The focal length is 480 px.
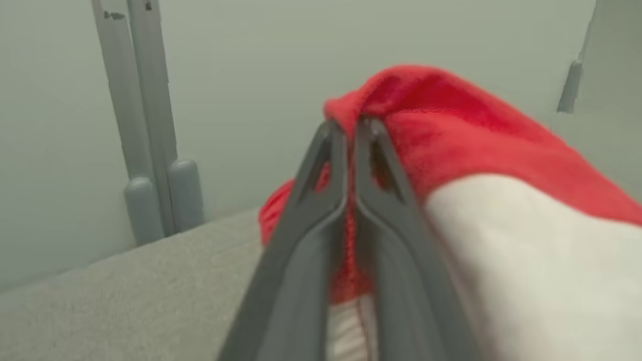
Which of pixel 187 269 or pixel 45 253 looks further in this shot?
pixel 45 253

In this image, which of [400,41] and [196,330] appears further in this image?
[400,41]

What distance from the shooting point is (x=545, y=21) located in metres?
0.92

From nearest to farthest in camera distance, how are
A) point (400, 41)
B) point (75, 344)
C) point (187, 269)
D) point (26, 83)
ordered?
point (75, 344) < point (187, 269) < point (26, 83) < point (400, 41)

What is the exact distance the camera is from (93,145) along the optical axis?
1.976ft

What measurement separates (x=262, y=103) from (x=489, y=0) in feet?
1.52

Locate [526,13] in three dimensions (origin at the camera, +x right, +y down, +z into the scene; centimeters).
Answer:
(40.6, -32.8, 87.4)

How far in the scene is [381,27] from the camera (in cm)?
73.1

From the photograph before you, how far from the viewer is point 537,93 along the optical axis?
102.9 cm

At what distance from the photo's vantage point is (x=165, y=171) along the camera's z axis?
686mm

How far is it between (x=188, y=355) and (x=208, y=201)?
459 millimetres

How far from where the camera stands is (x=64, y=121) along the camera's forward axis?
56.6cm

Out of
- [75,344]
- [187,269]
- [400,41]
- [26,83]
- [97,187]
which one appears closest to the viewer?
[75,344]

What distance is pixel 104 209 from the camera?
66.2 centimetres

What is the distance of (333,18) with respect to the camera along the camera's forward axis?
2.225ft

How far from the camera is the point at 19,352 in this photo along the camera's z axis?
32.0cm

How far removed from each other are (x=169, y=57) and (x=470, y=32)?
540 millimetres

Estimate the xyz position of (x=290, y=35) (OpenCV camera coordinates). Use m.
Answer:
(-0.044, -0.210, 0.660)

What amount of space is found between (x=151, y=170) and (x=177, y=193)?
59 millimetres

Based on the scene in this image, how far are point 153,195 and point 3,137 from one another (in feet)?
0.66

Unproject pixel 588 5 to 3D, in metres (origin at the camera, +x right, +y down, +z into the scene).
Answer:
(0.567, -0.367, 0.928)

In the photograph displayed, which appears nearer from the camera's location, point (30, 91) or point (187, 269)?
point (187, 269)

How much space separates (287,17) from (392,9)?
186mm
